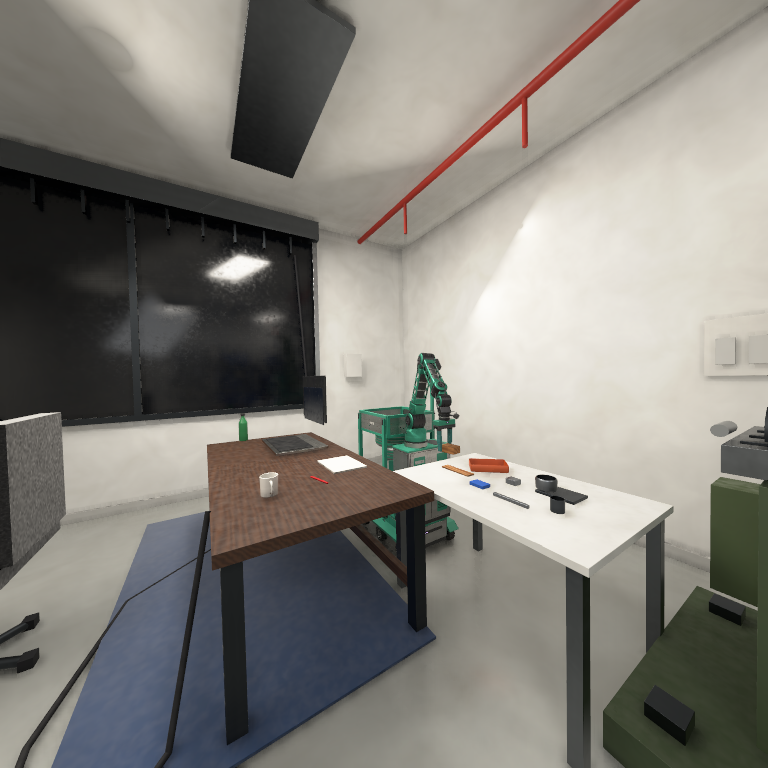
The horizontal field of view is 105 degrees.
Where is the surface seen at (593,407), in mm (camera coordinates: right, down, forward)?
(1727, 194, 2414)

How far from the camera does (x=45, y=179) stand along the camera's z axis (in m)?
2.521

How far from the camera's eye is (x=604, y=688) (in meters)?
1.194

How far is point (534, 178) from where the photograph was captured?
2.776 meters

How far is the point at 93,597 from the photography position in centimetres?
176.1

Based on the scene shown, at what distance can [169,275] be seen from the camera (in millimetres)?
3073

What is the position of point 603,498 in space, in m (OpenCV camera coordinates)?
(1.023, 0.534, 1.365)

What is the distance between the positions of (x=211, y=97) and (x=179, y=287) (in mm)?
1732

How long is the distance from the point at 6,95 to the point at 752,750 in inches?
197.06

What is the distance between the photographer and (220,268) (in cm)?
331.6

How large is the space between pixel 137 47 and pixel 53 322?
7.447 feet

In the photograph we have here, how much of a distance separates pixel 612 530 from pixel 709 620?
2.943 ft

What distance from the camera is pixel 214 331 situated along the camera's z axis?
329.1cm

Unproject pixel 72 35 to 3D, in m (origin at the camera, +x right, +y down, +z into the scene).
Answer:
(-1.801, -2.015, 1.693)

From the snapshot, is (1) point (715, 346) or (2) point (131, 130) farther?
(2) point (131, 130)

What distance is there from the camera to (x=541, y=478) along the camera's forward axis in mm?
1516

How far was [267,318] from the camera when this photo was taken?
3583mm

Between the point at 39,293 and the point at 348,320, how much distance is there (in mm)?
2992

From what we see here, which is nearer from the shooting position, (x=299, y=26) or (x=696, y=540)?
(x=299, y=26)

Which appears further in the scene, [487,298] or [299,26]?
[487,298]

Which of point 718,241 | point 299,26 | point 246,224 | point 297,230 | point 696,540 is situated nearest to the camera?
point 299,26

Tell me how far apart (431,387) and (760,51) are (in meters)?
2.640

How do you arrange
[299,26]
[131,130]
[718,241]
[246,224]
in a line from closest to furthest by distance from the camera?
[299,26] → [718,241] → [131,130] → [246,224]
